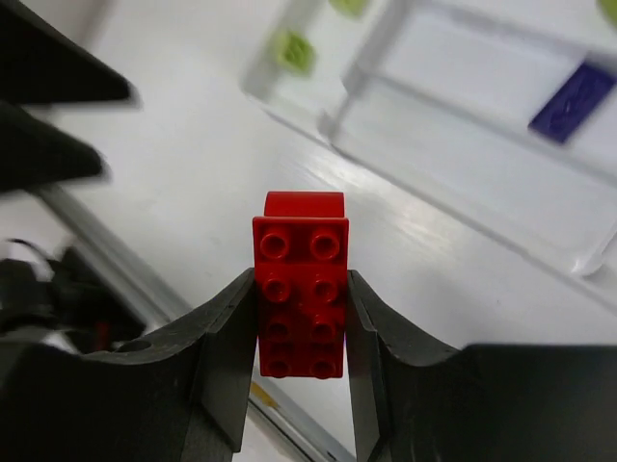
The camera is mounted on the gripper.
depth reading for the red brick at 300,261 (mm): 129
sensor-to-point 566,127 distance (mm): 306
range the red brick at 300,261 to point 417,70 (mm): 312
